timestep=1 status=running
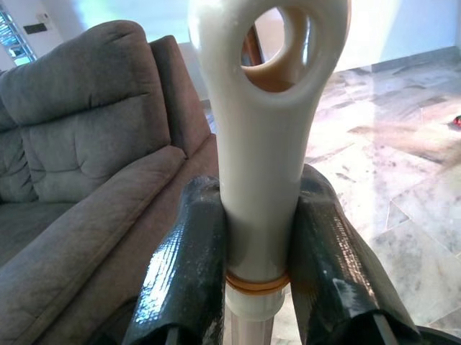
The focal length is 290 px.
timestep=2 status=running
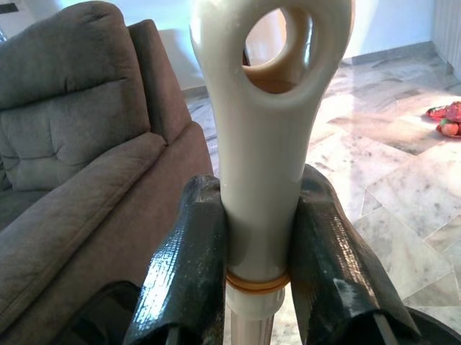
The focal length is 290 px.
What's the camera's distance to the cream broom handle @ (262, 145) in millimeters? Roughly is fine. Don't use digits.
sixty-two millimetres
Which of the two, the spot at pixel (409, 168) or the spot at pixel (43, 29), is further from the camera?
the spot at pixel (409, 168)
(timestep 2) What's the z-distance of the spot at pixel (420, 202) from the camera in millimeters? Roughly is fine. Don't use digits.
one thousand seventy millimetres
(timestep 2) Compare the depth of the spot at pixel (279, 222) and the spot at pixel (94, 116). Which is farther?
the spot at pixel (94, 116)
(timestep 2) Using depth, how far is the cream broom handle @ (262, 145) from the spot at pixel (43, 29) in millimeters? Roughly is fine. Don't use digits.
one thousand forty millimetres
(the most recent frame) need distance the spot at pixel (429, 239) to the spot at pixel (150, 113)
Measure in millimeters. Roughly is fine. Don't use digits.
nine hundred eighty-seven millimetres
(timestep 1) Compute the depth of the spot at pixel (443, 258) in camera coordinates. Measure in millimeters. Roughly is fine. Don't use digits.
eight hundred ninety-eight millimetres
